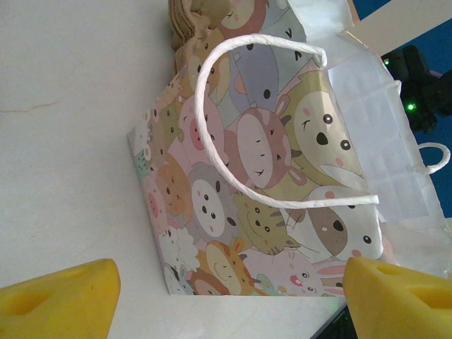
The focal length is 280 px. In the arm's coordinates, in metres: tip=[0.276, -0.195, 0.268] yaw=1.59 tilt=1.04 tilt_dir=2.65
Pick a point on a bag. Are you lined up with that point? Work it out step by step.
Bag: pixel (259, 185)
Where the gripper would land if lowered straight down: (70, 281)
Error right in the image ≈ 0.067 m
Error up in the image ≈ 0.060 m
Image right, in the arm's axes = (cos(yaw), sin(yaw)) = (cos(1.59), sin(1.59)) = (-0.019, 1.000)
Image up, in the arm's axes = (-sin(yaw), cos(yaw)) = (-1.000, -0.019)
Move = error right × image right + error up × image up = 0.067 × (-0.019, 1.000) + 0.060 × (-1.000, -0.019) = (-0.061, 0.066) m
New position = tip + move = (0.276, -0.195) + (-0.061, 0.066) = (0.215, -0.129) m
Length of the move = √((-0.061)² + 0.066²) = 0.090 m
Lined up (within 0.02 m)? 0.090 ≥ 0.02, so no
